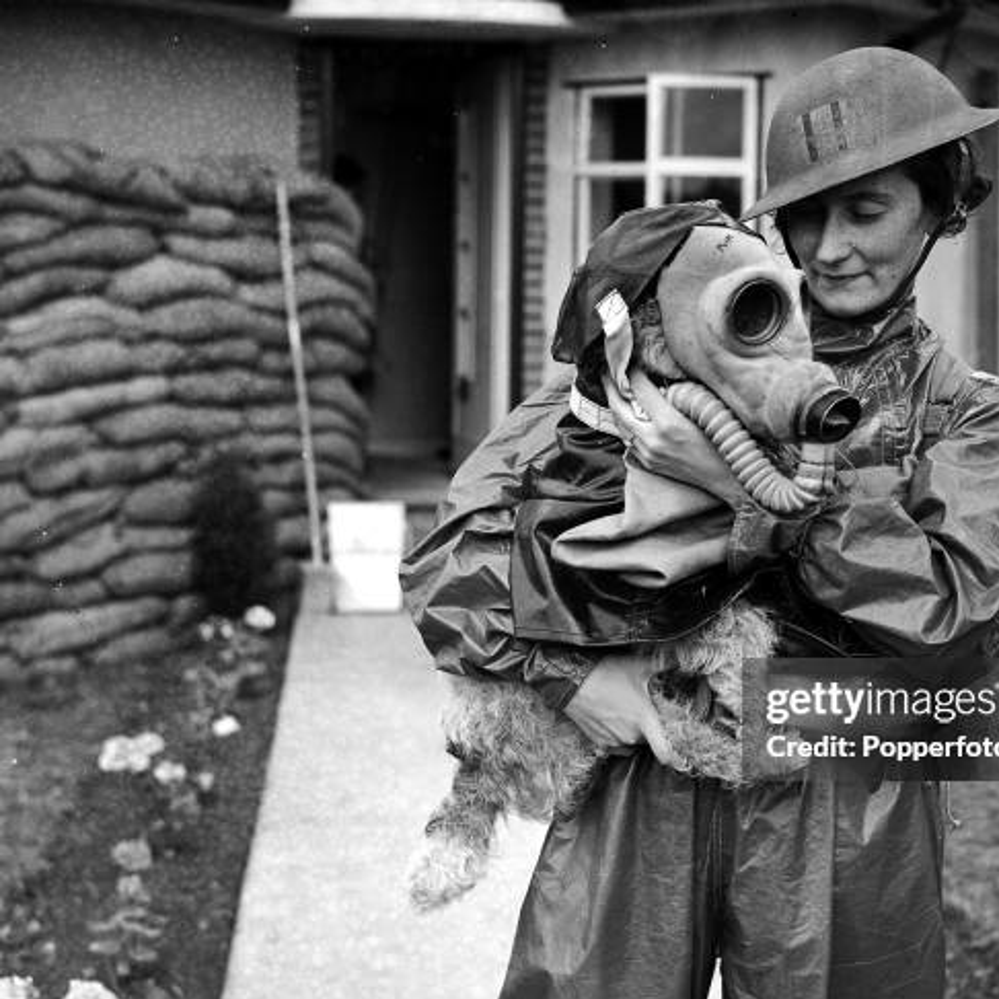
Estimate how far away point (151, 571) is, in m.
6.28
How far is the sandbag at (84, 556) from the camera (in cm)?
613.1
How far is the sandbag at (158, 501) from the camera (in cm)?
646.1
